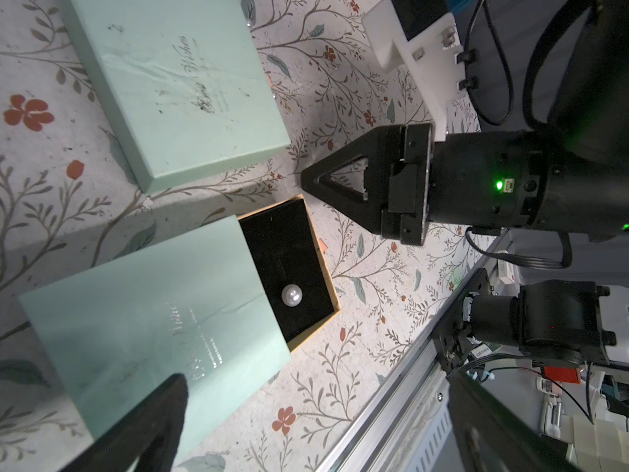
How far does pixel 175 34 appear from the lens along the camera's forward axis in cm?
14.3

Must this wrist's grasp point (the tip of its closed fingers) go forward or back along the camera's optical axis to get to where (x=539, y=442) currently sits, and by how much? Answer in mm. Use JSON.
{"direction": "back", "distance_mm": 32}

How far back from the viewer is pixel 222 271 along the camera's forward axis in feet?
0.478

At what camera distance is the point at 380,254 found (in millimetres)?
291

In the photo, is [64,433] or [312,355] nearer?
[64,433]

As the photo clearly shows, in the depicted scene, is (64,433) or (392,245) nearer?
(64,433)

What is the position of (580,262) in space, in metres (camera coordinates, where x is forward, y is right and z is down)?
(0.532, 0.540, 0.050)

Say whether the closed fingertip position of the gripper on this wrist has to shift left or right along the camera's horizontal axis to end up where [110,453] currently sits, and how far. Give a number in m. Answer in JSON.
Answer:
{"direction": "left", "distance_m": 0.048}

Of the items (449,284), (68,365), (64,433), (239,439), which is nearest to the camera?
(68,365)

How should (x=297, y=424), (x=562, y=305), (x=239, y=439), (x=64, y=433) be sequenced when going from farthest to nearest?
(x=562, y=305)
(x=297, y=424)
(x=239, y=439)
(x=64, y=433)

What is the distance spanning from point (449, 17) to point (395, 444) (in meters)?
0.339

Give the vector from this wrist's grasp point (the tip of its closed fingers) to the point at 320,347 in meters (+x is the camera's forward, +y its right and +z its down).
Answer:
(0.131, 0.005, 0.039)

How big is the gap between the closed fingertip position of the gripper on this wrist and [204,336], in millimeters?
70

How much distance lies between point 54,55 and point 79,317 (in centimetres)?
12.9

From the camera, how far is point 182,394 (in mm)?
93

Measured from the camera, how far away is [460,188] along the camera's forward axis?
151mm

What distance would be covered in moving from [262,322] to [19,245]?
120 mm

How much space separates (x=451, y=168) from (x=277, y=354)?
0.475 ft

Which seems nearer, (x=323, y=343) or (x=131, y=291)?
(x=131, y=291)

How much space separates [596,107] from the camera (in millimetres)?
103

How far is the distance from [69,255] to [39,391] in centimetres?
5.9

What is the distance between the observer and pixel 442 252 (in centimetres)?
38.2

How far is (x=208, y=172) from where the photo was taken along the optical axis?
166mm

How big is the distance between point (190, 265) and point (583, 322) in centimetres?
37.8

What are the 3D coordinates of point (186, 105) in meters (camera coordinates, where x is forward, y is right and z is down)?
(0.143, -0.069, -0.066)

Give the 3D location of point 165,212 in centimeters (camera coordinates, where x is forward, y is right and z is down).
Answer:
(16.3, -9.1, -1.3)

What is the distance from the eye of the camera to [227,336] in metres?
0.143
